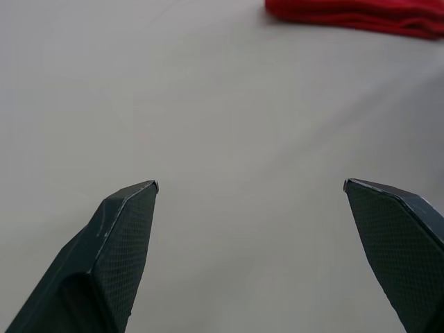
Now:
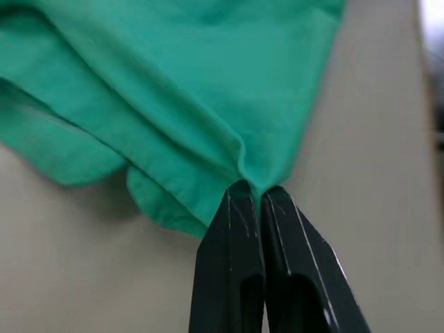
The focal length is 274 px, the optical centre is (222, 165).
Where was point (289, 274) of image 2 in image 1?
on the gripper
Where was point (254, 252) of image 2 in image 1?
on the gripper
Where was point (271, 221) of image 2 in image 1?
on the gripper
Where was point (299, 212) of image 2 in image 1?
on the gripper
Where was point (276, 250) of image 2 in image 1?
on the gripper
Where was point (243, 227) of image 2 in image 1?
on the gripper
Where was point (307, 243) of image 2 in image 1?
on the gripper
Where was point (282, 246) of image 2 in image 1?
on the gripper
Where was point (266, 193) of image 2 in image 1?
on the gripper
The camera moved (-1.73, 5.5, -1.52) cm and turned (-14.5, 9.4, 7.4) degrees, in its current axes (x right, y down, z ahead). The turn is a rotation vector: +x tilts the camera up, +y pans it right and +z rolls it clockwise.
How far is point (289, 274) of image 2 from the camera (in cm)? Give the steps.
Match in image 1: it moves with the camera, so can't triangulate
Depth: about 5.8 cm
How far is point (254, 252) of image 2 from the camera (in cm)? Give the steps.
Match in image 1: it moves with the camera, so can't triangulate
Depth: about 6.0 cm
